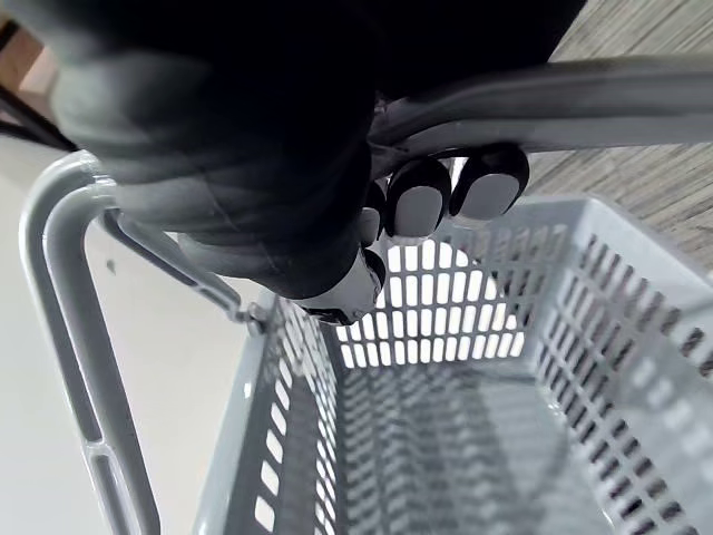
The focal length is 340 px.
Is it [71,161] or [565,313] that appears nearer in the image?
[71,161]

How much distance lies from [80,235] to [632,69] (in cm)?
15.0

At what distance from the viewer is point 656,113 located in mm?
74

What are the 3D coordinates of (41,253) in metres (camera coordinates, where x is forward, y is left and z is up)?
(0.089, 0.081, 0.007)

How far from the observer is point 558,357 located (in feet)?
1.01

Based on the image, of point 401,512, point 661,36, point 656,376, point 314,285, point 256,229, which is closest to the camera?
point 256,229

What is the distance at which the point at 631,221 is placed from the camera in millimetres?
230

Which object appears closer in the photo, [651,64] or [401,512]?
[651,64]

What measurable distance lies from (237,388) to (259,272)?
10.6 cm

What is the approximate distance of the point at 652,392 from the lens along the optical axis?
214 mm

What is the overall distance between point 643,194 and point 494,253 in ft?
1.95

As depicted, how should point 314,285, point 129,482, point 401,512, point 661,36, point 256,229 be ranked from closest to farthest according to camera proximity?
point 256,229 < point 314,285 < point 129,482 < point 401,512 < point 661,36

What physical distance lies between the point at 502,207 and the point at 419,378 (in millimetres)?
296

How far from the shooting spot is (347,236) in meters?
0.07

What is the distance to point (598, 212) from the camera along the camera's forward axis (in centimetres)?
24.6

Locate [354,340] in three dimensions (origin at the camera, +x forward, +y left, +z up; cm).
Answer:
(36.4, -0.8, -6.6)

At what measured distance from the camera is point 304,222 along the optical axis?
6.3cm

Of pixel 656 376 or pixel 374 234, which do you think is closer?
pixel 374 234

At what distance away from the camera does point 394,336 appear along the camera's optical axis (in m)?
0.36

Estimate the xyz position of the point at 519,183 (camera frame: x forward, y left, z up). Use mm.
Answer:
(92, -47, 26)

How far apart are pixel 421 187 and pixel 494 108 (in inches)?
0.96

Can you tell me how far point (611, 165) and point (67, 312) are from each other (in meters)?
0.93

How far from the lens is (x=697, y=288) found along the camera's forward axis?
0.18m
